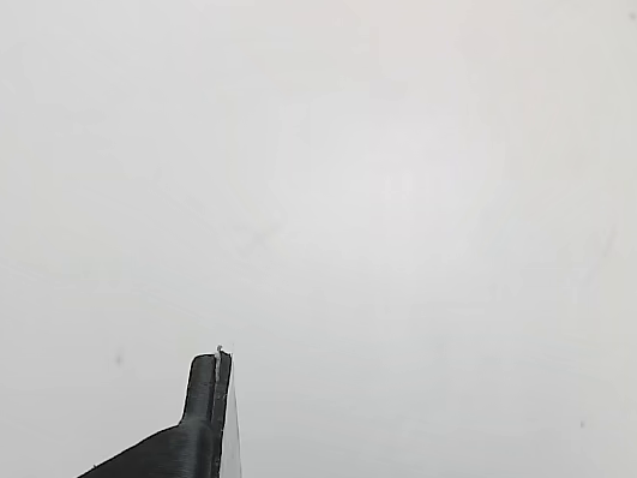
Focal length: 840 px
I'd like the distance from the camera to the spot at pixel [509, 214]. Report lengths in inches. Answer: Close to 10.6 inches.
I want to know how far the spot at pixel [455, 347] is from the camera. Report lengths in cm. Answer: 25.0 centimetres from the camera.
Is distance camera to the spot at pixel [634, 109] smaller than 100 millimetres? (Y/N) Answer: N
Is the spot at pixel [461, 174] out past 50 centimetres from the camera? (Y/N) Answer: N
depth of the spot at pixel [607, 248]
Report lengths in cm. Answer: Maybe 26.8 centimetres.
